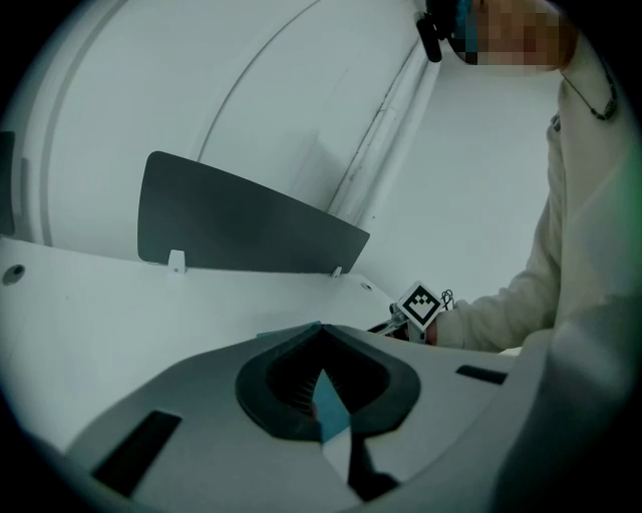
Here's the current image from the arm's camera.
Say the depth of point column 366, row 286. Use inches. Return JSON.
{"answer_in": 32.4}

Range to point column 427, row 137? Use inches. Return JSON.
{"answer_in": 25.8}

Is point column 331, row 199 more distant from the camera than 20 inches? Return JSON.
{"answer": true}

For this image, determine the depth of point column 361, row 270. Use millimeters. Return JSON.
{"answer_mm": 901}

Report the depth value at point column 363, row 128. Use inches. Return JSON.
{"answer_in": 21.6}

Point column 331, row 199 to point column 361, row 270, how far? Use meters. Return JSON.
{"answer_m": 0.468}

